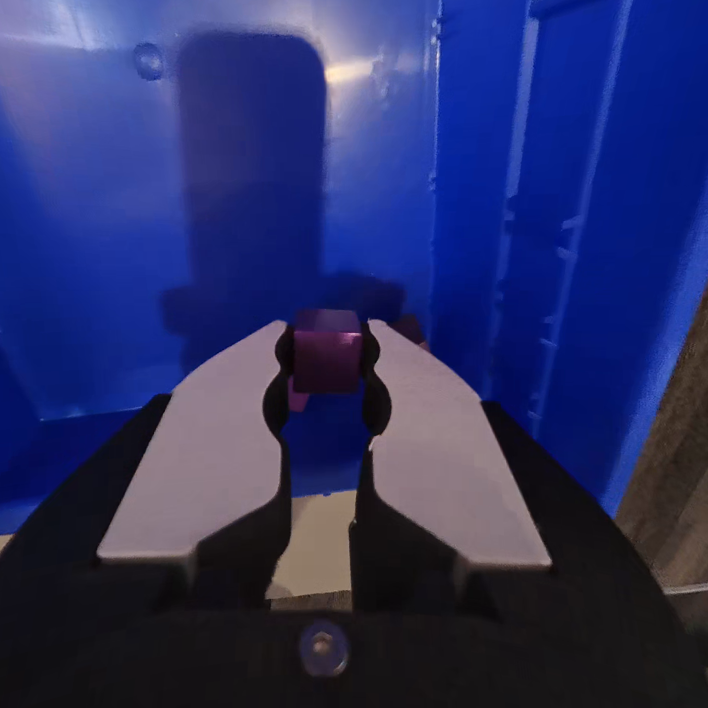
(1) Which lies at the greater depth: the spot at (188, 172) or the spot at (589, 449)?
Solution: The spot at (188, 172)
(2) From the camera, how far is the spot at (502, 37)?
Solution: 11 centimeters
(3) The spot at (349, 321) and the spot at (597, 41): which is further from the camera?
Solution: The spot at (349, 321)
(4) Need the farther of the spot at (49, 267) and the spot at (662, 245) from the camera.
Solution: The spot at (49, 267)
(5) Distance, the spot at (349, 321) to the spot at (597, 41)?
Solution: 8 centimeters
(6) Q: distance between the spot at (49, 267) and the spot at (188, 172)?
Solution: 7 centimeters
